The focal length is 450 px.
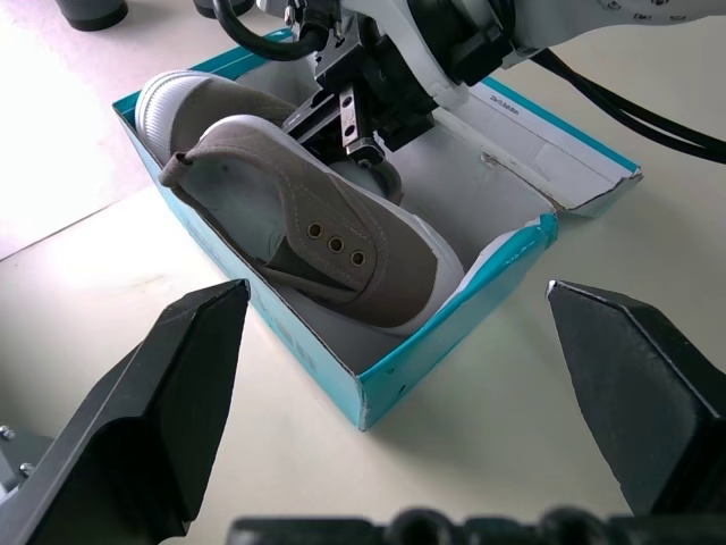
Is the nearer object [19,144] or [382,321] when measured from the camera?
[382,321]

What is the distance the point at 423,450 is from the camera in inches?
8.38

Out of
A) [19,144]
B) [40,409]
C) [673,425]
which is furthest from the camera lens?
[19,144]

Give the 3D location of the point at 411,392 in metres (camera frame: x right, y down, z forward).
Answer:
(0.025, 0.059, 0.227)

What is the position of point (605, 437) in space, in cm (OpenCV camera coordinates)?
(4.4, 3.0, 8.0)

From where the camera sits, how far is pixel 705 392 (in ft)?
0.198

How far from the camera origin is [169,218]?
0.950ft

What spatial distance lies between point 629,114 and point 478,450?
7.29 inches

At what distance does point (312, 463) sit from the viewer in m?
0.213

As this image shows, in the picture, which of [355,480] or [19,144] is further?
[19,144]

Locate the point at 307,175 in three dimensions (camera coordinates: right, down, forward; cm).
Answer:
(-2.2, -4.1, 18.3)

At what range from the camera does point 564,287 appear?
0.324 feet

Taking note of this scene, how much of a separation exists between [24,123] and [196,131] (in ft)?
0.690

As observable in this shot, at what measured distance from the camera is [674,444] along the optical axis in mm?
63

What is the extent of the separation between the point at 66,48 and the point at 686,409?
495 millimetres

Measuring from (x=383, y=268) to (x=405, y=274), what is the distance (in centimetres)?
1.1

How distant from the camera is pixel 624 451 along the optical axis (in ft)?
0.244

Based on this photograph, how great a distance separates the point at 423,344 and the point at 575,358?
89 mm

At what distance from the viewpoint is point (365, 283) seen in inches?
7.83

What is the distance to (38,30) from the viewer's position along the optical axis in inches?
15.99

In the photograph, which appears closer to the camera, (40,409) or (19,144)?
(40,409)

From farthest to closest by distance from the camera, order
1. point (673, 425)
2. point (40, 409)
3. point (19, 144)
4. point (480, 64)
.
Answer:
point (19, 144)
point (40, 409)
point (480, 64)
point (673, 425)

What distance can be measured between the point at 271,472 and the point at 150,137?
0.172 m
